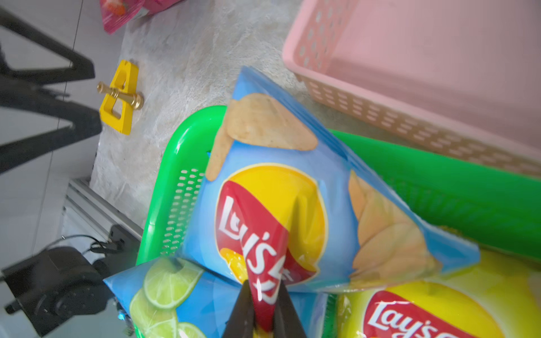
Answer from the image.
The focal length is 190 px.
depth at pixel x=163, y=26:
37 cm
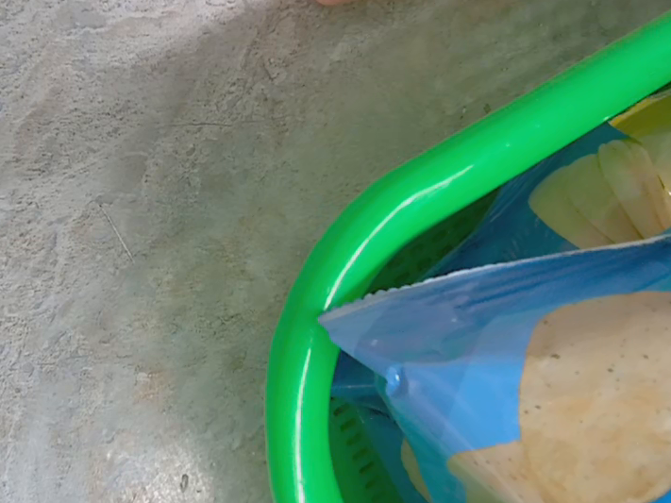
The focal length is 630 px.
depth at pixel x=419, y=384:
15 cm
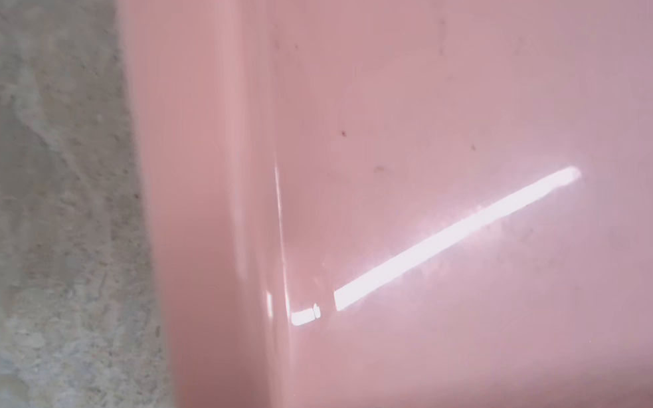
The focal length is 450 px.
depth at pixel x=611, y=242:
15 cm
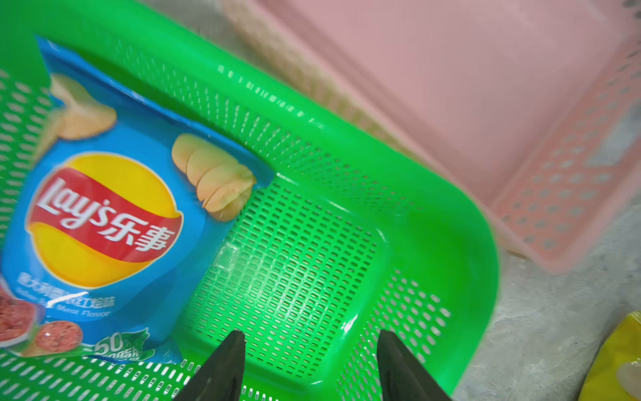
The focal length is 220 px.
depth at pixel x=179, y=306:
19 cm
